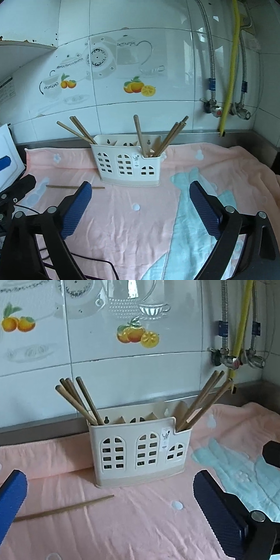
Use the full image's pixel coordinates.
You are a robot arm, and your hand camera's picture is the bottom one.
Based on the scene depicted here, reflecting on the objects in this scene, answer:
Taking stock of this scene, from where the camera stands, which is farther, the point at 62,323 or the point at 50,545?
the point at 62,323

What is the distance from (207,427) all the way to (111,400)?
284 millimetres

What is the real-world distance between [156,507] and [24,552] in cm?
23.9

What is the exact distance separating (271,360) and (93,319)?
0.618m

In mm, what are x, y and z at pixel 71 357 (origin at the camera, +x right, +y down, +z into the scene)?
(-132, -122, 380)

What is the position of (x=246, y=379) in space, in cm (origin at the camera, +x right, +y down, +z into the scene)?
(36.5, -13.2, 63.2)

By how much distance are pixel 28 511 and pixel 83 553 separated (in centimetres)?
13.9

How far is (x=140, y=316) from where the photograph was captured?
15.87 inches

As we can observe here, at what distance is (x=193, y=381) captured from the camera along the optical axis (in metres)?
0.536

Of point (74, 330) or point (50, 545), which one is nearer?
point (50, 545)

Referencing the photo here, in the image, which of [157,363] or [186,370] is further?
[186,370]

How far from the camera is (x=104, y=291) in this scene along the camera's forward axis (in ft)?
1.144

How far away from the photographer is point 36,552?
0.246 meters

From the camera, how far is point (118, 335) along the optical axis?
1.315 ft

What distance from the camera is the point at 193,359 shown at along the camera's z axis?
50.7 centimetres

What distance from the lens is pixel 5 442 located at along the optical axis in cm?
36.3

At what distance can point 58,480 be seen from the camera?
39.7cm
